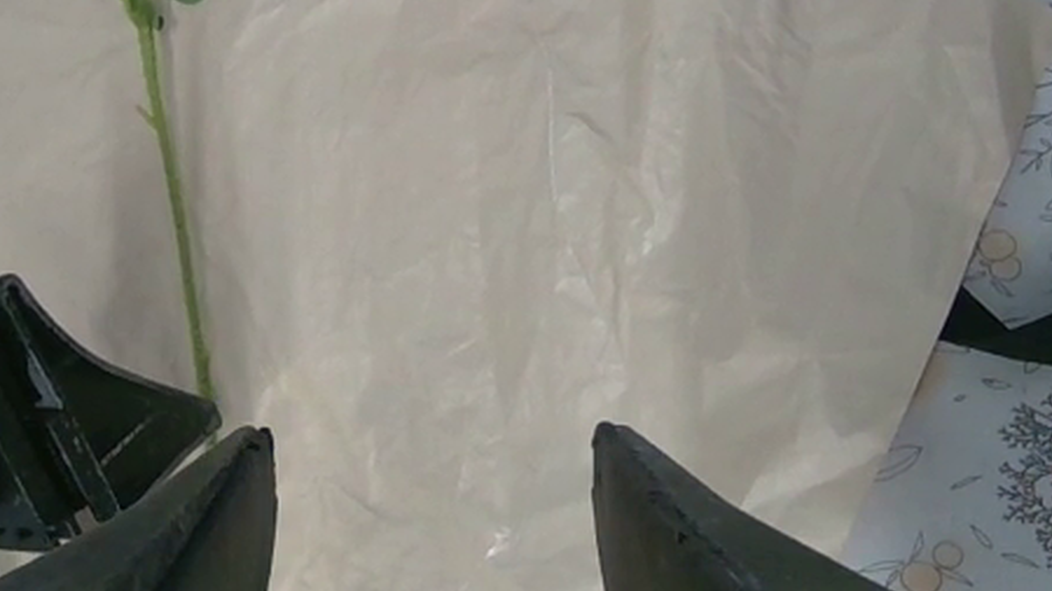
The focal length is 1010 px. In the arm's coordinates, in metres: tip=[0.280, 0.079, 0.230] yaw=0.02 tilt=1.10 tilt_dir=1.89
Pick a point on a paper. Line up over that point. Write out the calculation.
Paper: at (597, 136)
Going straight down, the gripper lands at: (769, 457)
Gap right in the picture ≈ -0.057 m
Gap up in the picture ≈ 0.119 m
Picture right, in the arm's axes = (cos(yaw), sin(yaw)) = (cos(0.02), sin(0.02)) = (1.000, 0.020)
Picture up, in the arm's axes = (-sin(yaw), cos(yaw)) = (-0.020, 1.000)
Move = gap right × picture right + gap up × picture up = -0.057 × (1.000, 0.020) + 0.119 × (-0.020, 1.000) = (-0.059, 0.118) m
New position = tip + move = (0.280, 0.079) + (-0.059, 0.118) = (0.221, 0.197) m
Length of the move = √((-0.059)² + 0.118²) = 0.132 m
Lined up before the move (within 0.02 m)? 0.132 ≥ 0.02, so no
